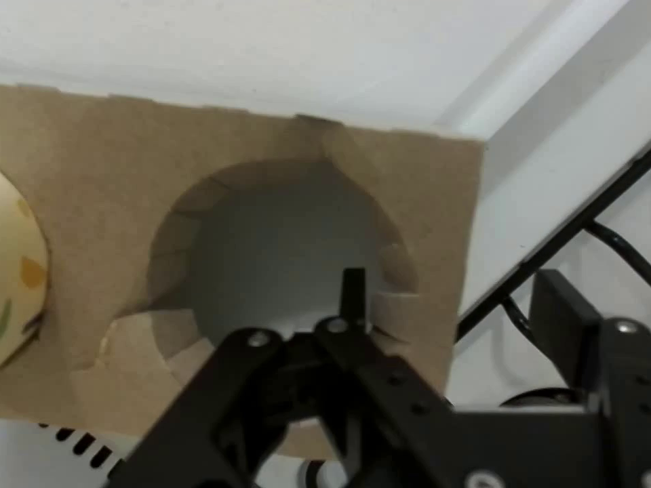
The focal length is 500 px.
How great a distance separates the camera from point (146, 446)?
0.086m

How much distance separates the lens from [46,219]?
15.3 cm

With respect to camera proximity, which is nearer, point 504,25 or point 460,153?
point 460,153

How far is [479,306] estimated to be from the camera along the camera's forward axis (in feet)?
0.865

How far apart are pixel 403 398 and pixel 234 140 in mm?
85

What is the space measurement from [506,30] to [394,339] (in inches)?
5.19

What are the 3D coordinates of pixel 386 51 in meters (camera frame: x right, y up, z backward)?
(0.025, 0.078, -0.201)

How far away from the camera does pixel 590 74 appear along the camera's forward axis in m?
0.226

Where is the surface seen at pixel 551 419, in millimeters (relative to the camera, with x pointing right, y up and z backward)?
(43, -33, -91)

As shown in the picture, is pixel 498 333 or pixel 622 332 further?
pixel 498 333

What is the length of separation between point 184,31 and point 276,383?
15.8cm

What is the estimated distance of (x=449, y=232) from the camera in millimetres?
142

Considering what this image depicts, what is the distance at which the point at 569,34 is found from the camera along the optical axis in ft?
0.628

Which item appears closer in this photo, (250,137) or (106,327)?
(250,137)

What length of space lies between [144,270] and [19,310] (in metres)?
0.035

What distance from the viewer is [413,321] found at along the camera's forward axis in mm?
150

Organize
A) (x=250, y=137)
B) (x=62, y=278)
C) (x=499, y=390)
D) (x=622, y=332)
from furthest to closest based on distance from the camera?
(x=499, y=390) > (x=62, y=278) > (x=250, y=137) > (x=622, y=332)

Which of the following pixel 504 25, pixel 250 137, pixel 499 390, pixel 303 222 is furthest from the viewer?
pixel 499 390

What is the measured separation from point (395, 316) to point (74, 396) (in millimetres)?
109

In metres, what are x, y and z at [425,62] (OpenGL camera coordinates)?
(0.041, 0.074, -0.200)

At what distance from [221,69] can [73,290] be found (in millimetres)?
106

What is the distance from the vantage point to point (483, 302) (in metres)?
0.263

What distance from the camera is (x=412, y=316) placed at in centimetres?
15.0
